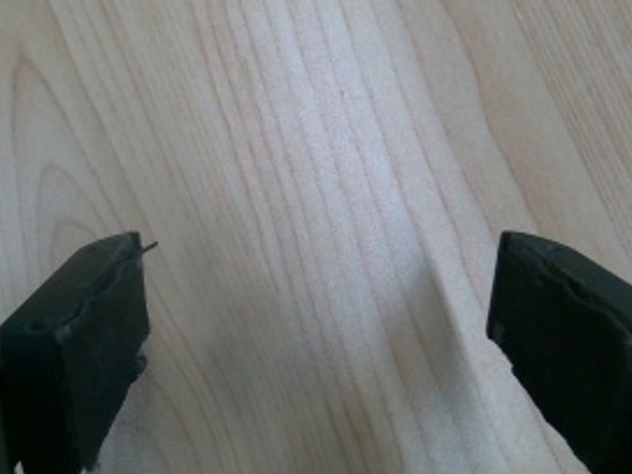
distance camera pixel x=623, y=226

The z-distance from the camera to pixel x=623, y=226 is 5.4 inches.

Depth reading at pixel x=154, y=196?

The z-distance from the camera to pixel x=154, y=196 is 4.9 inches.

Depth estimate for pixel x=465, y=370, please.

Along the camera's viewing axis, pixel x=465, y=370 is 5.0 inches out.

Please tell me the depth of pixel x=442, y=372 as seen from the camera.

Along the camera's viewing axis, pixel x=442, y=372 is 4.9 inches out.

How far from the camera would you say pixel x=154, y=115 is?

The distance between the lens and pixel x=154, y=115 is 5.0 inches.

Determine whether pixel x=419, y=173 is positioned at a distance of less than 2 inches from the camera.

no

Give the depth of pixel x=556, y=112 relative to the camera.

The estimated depth of pixel x=556, y=112 from the camera is 5.5 inches.

